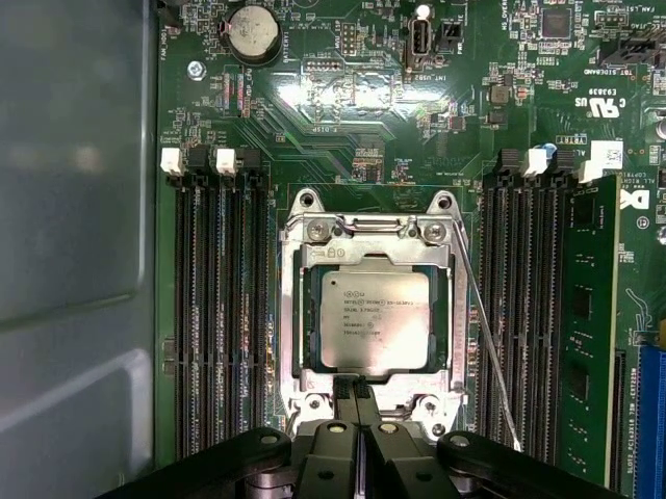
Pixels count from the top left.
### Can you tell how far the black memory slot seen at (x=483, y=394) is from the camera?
around 17.2 cm

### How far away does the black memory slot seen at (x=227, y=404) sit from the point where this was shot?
around 17.3 cm

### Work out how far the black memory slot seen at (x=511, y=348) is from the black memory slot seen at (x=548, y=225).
around 5.3 cm

